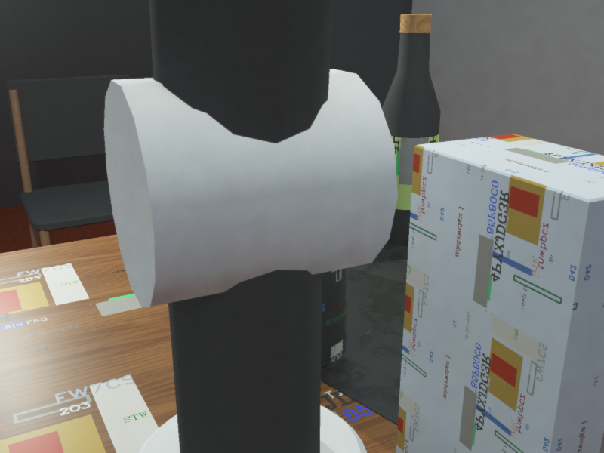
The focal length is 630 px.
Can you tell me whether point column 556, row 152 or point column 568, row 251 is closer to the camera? point column 568, row 251
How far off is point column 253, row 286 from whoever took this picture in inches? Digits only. 9.5
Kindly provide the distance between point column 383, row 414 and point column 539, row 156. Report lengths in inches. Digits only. 7.8
